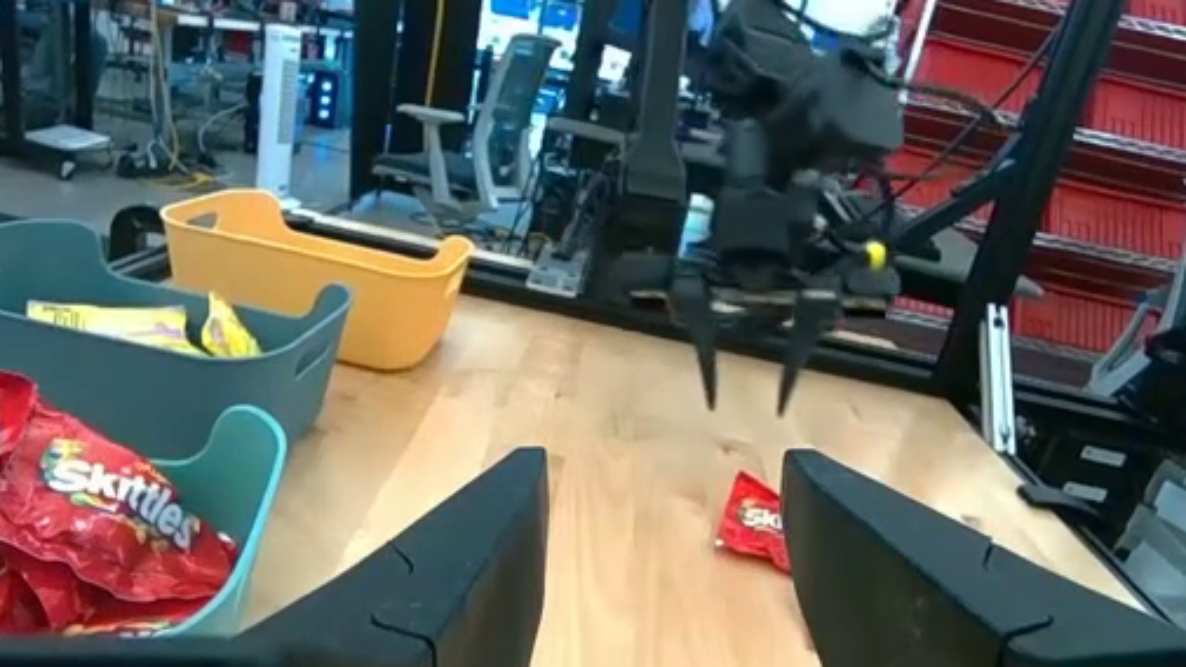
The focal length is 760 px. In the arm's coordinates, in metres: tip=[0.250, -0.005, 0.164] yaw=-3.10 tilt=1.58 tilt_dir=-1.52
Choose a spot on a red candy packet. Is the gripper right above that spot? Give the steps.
Red candy packet: pixel (90, 513)
Where the gripper would land: below the picture
Offset right in the picture: about -0.162 m
Offset up in the picture: about 0.119 m
Picture right, in the arm's axes = (cos(yaw), sin(yaw)) = (cos(-3.10), sin(-3.10)) = (-0.999, -0.042)
Picture up, in the arm's axes = (-sin(yaw), cos(yaw)) = (0.042, -0.999)
Move = offset right * picture right + offset up * picture up = -0.162 * (-0.999, -0.042) + 0.119 * (0.042, -0.999) = (0.167, -0.112) m
New position = tip + move = (0.250, -0.005) + (0.167, -0.112) = (0.417, -0.117) m
Distance to move = sqrt(0.167^2 + (-0.112)^2) = 0.201 m
Lined up (within 0.02 m)? 0.201 >= 0.02, so no
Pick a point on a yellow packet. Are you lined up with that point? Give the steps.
Yellow packet: pixel (224, 325)
Where the gripper would land: below the picture
Offset right in the picture: about -0.205 m
Offset up in the picture: about 0.301 m
Picture right, in the arm's axes = (cos(yaw), sin(yaw)) = (cos(-3.10), sin(-3.10)) = (-0.999, -0.042)
Picture up, in the arm's axes = (-sin(yaw), cos(yaw)) = (0.042, -0.999)
Move = offset right * picture right + offset up * picture up = -0.205 * (-0.999, -0.042) + 0.301 * (0.042, -0.999) = (0.217, -0.292) m
New position = tip + move = (0.250, -0.005) + (0.217, -0.292) = (0.467, -0.297) m
Distance to move = sqrt(0.217^2 + (-0.292)^2) = 0.364 m
Lined up (within 0.02 m)? 0.364 >= 0.02, so no
